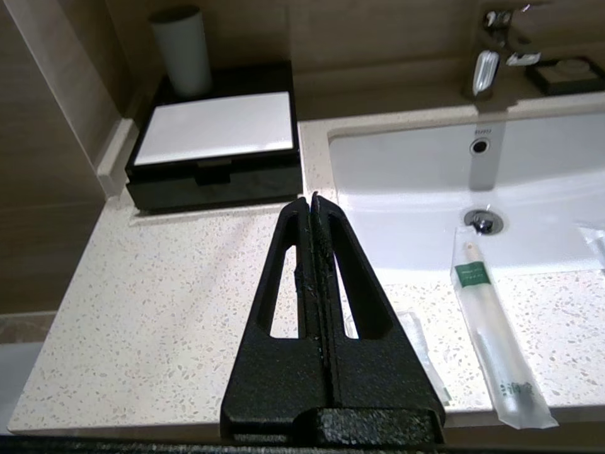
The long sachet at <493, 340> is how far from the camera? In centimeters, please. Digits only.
36.0
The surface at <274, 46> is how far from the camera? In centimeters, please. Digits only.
66.1
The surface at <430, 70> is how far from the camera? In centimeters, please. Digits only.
69.2
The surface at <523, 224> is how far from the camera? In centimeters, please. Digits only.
65.2
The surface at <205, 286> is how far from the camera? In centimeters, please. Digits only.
43.4
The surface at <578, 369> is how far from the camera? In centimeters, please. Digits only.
34.9
